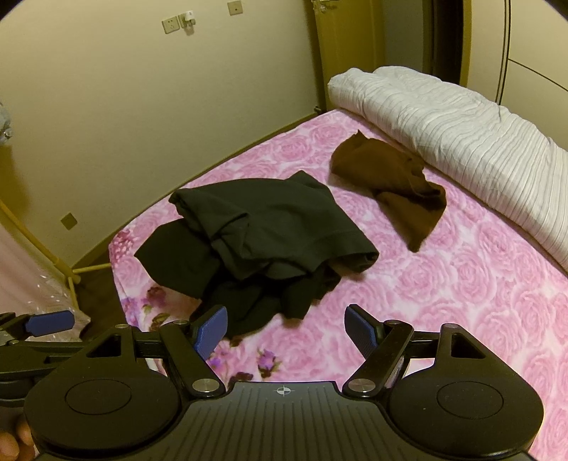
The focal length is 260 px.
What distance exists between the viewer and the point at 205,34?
103.3 centimetres

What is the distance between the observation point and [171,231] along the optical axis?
440 millimetres

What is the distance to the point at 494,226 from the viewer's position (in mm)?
430

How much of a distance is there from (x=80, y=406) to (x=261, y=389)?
0.140ft

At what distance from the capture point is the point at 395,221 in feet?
1.670

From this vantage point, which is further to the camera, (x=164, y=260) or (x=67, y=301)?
(x=67, y=301)

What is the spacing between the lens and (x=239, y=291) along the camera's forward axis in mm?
421

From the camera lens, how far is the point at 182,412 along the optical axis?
0.152ft

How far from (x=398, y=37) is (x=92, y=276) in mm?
2966

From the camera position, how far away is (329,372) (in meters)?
0.374

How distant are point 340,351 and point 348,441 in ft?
1.264

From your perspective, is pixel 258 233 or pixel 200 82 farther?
pixel 200 82

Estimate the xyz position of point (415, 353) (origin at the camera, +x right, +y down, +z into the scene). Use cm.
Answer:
(4.7, 3.6, 7.7)

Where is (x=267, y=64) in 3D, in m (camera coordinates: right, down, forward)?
(-0.066, -1.117, 1.355)

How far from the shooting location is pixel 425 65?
5.802ft

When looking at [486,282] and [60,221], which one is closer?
[486,282]

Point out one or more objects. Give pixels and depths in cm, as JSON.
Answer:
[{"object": "brown garment", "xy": [394, 181], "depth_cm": 49.9}]

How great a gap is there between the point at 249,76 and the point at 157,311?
1.439 m
